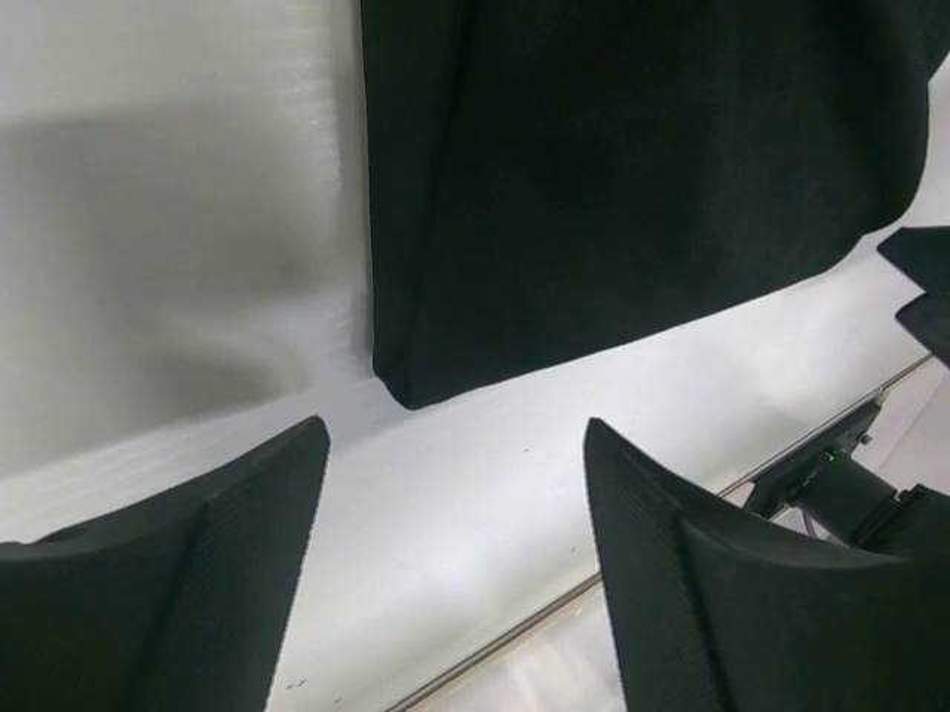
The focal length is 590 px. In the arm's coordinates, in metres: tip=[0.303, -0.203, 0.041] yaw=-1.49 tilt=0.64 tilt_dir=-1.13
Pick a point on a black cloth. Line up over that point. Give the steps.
Black cloth: at (601, 174)
Where the gripper would land: (404, 376)
Offset right in the picture ≈ 0.062 m
Offset up in the picture ≈ 0.047 m
Picture right, in the arm's axes = (cos(yaw), sin(yaw)) = (cos(-1.49), sin(-1.49)) = (0.081, -0.997)
Picture up, in the arm's axes = (-sin(yaw), cos(yaw)) = (0.997, 0.081)
Move = offset right × picture right + offset up × picture up = 0.062 × (0.081, -0.997) + 0.047 × (0.997, 0.081) = (0.052, -0.058) m
New position = tip + move = (0.303, -0.203) + (0.052, -0.058) = (0.355, -0.261) m
Distance to move = √(0.052² + (-0.058)²) = 0.078 m
Lined up to begin with (within 0.02 m)? 0.078 ≥ 0.02, so no
